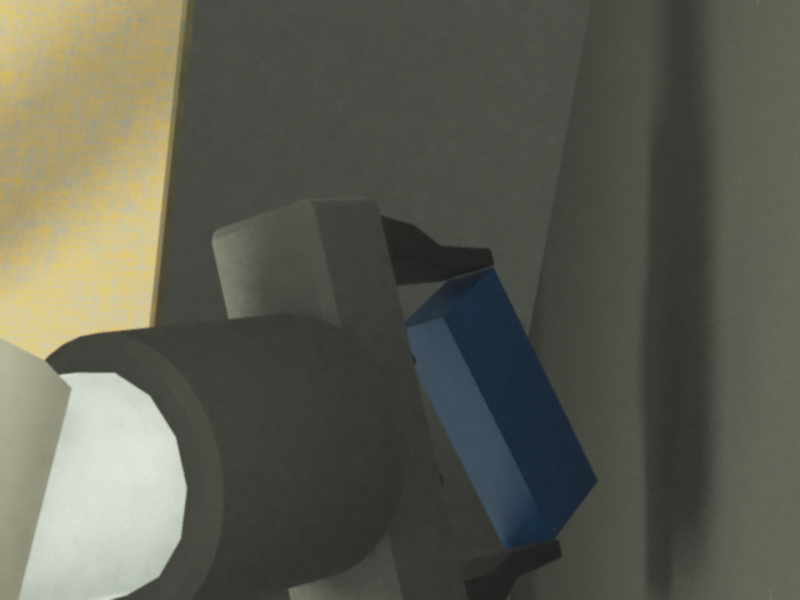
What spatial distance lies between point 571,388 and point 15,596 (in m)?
0.624

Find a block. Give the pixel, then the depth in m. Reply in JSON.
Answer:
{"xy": [499, 409], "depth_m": 0.603}

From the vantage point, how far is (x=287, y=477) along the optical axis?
48.1 cm

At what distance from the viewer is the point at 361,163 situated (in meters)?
1.651

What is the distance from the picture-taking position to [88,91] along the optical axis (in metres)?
0.958

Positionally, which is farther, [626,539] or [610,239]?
[610,239]

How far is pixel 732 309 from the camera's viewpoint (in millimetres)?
509

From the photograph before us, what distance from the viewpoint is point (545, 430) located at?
0.619 metres

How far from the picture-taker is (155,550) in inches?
18.21

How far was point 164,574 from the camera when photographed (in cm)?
47.1

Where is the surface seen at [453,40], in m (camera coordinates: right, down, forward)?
(0.045, -0.219, 1.697)

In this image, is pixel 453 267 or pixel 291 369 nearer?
pixel 291 369

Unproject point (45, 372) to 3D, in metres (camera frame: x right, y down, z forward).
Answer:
(-0.075, 0.015, 0.424)

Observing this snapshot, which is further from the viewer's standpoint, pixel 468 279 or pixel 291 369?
pixel 468 279

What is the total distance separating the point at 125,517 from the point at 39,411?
0.131ft

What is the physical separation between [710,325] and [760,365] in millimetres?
83

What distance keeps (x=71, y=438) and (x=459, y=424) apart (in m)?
0.186

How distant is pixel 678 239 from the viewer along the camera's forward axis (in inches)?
24.54
